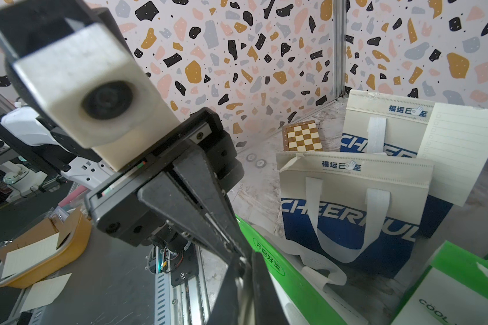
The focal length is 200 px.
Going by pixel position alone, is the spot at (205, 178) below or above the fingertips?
above

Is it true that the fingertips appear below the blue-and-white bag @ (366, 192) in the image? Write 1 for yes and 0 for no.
1

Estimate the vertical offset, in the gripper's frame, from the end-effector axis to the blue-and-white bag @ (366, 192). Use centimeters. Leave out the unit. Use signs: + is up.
-8.4

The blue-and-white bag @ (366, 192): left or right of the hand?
right

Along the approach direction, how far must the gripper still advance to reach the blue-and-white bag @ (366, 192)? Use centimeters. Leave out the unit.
16.3

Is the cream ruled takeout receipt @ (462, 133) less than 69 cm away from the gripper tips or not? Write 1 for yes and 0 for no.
1

